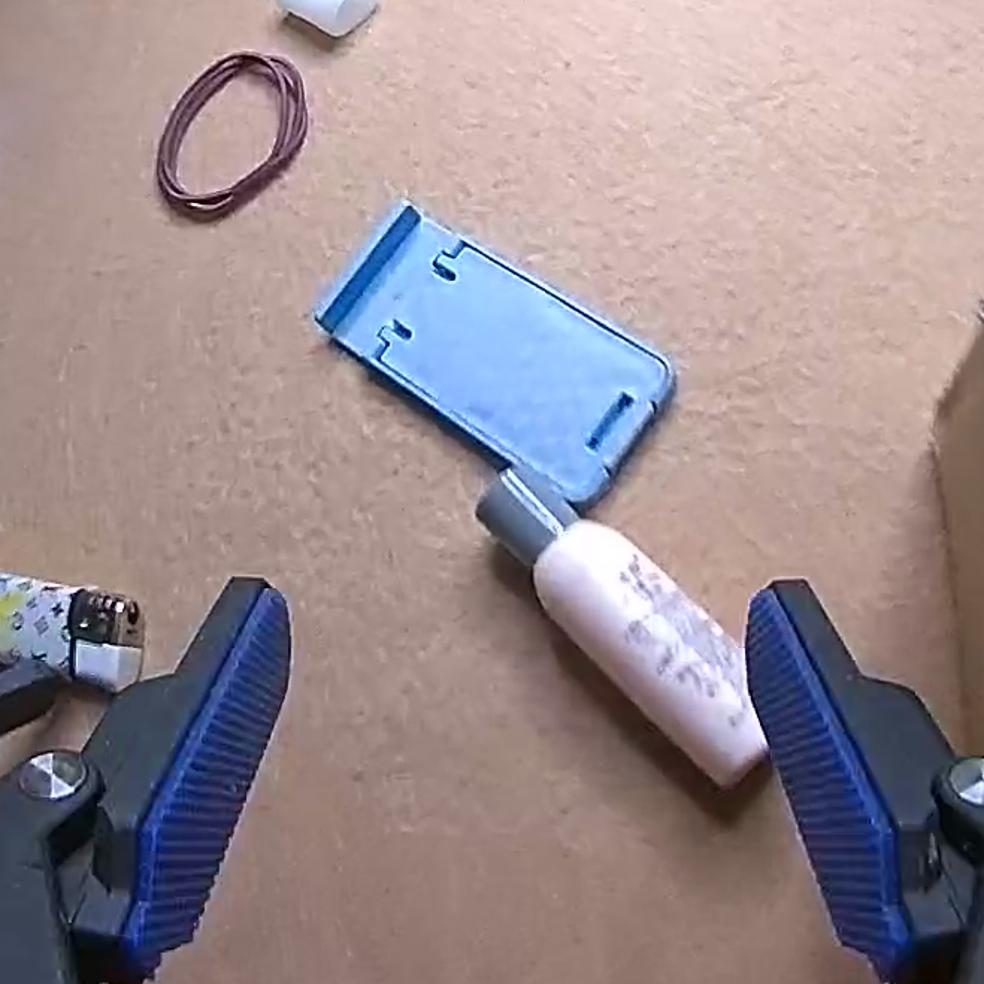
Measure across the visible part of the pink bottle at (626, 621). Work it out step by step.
Actual span ≈ 2.1 cm
Opposite edges: (588, 661), (669, 577)
Apparent span = √((669 − 588)² + (661 − 577)²) = 117 px
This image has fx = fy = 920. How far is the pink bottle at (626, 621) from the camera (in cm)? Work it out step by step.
Depth = focal length × actual span / apparent span = 920 × 2.1 / 117 = 16.5 cm
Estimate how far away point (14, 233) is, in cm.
26.2
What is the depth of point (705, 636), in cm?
15.4
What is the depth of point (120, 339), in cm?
23.4
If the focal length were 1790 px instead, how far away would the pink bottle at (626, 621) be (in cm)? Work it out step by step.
Depth = focal length × actual span / apparent span = 1790 × 2.1 / 117 = 32.1 cm
